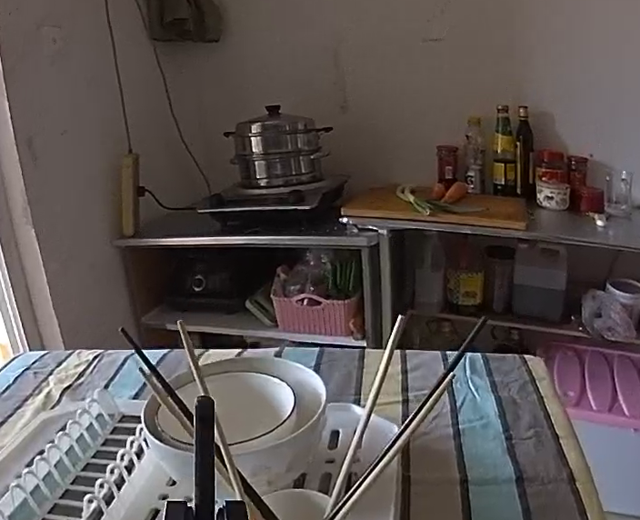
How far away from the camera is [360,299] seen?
56.23 inches

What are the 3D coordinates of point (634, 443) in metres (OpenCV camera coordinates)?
(0.792, 0.386, 1.167)

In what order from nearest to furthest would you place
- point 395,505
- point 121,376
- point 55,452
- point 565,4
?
point 395,505 → point 55,452 → point 121,376 → point 565,4

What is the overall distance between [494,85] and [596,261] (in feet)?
1.904

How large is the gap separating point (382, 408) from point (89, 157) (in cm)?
116.5

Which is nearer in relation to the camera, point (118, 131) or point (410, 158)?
point (118, 131)

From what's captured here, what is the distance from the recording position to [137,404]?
1.915 feet

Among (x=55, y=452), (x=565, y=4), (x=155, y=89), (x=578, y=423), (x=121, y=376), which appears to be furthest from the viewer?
(x=155, y=89)

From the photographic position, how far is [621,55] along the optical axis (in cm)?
139.0

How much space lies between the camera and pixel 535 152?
5.060 feet

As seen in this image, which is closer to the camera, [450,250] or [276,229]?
[276,229]

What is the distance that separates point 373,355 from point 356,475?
0.806 ft

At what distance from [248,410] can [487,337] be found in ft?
4.375

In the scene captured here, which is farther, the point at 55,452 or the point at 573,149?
the point at 573,149

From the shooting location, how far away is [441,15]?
1.547 m

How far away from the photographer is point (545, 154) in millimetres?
1504

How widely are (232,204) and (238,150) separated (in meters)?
0.180

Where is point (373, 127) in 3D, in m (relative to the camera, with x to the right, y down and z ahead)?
(0.173, -0.409, 1.701)

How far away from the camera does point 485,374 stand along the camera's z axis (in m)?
0.627

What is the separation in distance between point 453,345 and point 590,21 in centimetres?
108.3

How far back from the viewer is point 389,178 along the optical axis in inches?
67.81

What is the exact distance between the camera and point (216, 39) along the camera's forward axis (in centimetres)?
175.2

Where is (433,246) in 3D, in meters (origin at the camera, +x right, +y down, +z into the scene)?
(0.324, -0.045, 1.589)
